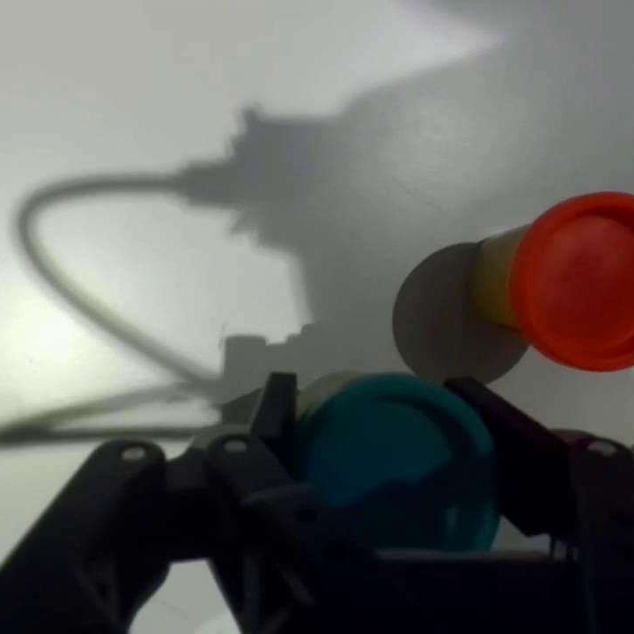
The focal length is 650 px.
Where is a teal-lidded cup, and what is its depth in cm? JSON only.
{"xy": [394, 443], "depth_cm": 14.0}
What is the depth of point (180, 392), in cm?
23.4
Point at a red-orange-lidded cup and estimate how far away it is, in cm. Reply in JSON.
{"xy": [581, 278], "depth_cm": 18.9}
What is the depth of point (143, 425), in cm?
23.4
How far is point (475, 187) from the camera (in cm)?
23.4
